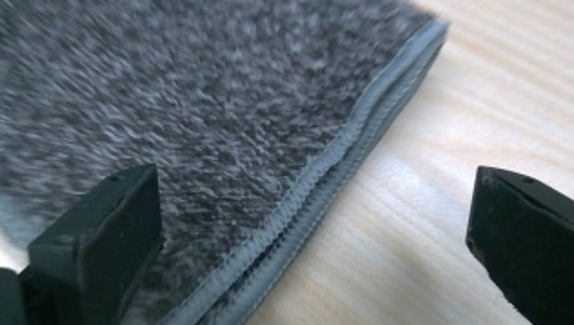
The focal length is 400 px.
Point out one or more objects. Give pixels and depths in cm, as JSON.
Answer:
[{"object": "bench", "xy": [549, 78], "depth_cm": 14.7}]

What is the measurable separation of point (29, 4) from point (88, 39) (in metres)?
0.02

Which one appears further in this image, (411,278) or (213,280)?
(411,278)

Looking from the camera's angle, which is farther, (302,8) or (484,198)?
(302,8)

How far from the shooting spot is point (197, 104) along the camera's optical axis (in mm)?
102

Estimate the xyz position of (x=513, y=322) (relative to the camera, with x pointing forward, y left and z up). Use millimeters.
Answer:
(113, -64, -45)

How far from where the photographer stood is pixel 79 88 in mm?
103

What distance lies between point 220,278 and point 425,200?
74 mm

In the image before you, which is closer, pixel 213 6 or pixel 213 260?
pixel 213 260

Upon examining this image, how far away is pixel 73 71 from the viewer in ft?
0.34

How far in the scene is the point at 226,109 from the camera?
0.10m

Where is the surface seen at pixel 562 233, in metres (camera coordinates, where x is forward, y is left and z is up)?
(0.068, -0.047, -0.012)

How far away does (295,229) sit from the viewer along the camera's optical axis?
90 mm

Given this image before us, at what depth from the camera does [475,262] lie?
120 millimetres

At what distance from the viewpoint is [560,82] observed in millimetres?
146

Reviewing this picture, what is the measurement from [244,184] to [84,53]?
0.199 feet

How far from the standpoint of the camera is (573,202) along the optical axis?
0.243 feet

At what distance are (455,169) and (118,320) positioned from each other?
109 mm
